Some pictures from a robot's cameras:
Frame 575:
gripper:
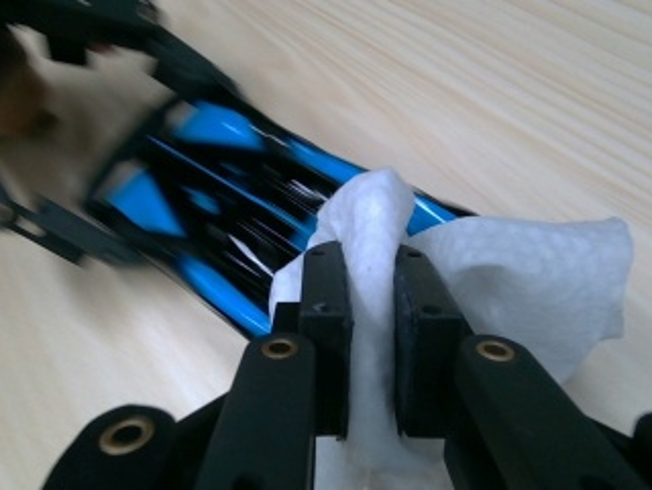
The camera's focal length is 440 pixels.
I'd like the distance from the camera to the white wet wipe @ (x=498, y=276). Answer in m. roughly 0.094 m
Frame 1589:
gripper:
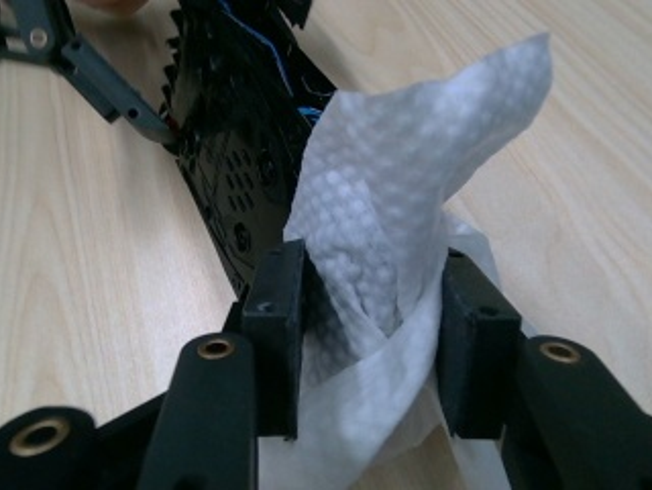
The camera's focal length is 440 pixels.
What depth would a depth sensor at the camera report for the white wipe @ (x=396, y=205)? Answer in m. roughly 0.078 m
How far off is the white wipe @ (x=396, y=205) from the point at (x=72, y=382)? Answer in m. roughly 0.131 m
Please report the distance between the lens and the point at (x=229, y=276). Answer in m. roughly 0.157 m
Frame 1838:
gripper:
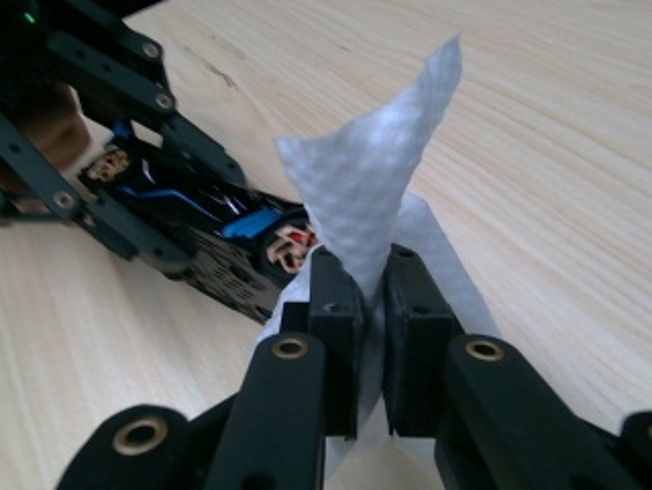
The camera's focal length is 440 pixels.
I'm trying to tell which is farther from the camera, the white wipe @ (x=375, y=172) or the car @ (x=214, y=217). the car
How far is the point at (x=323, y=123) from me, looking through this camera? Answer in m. roughly 0.269 m
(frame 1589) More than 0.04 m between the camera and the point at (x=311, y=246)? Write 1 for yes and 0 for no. 1
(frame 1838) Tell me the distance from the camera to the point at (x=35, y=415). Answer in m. roughly 0.178 m
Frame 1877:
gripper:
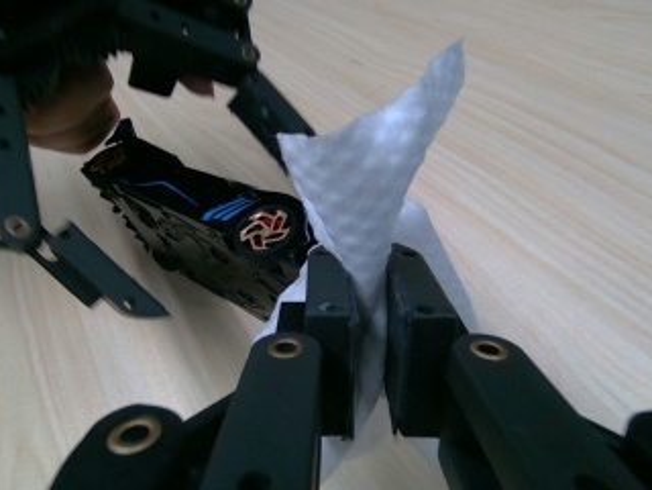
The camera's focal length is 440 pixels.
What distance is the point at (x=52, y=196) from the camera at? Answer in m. roughly 0.289 m
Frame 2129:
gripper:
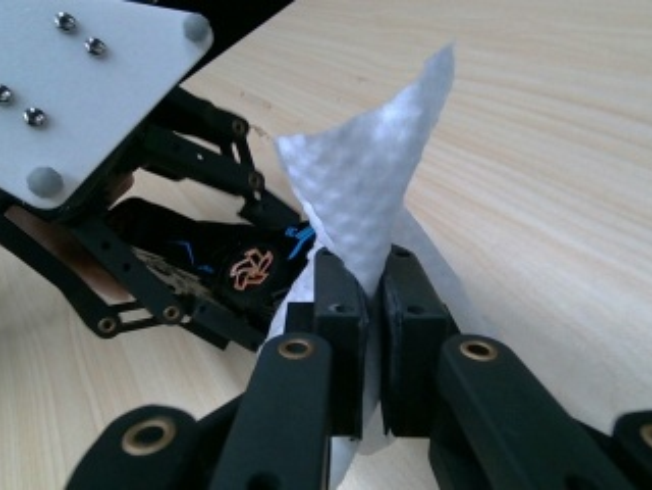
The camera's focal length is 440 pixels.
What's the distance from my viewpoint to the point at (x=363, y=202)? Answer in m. roughly 0.089 m
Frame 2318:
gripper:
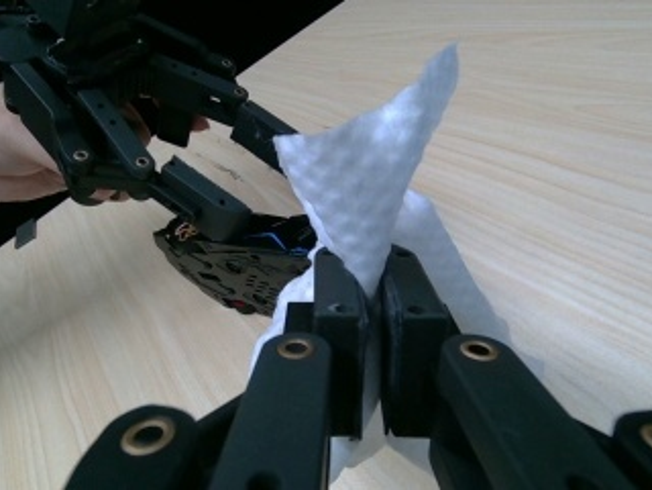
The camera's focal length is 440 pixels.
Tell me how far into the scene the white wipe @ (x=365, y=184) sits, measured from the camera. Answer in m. roughly 0.089 m
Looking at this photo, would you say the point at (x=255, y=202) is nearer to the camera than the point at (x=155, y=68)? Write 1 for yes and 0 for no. 0
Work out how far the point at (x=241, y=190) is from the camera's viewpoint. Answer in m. roughly 0.349 m
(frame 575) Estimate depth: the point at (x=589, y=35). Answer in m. roughly 0.177 m
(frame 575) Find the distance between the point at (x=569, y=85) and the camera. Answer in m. roughly 0.168 m
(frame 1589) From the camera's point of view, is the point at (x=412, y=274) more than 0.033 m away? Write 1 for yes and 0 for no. 1
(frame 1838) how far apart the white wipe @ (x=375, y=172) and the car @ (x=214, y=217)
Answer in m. roughly 0.086 m
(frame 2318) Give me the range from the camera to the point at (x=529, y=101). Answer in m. roughly 0.293 m
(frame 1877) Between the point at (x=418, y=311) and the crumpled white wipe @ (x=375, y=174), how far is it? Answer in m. roughly 0.028 m
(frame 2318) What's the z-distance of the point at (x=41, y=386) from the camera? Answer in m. roughly 0.276 m
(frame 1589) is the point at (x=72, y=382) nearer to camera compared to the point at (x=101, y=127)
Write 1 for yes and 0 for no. 1
